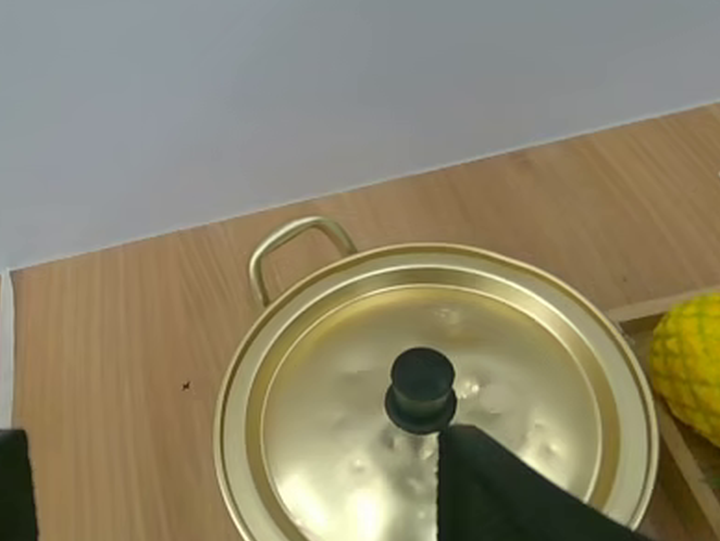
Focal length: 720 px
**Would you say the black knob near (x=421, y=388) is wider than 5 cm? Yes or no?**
No

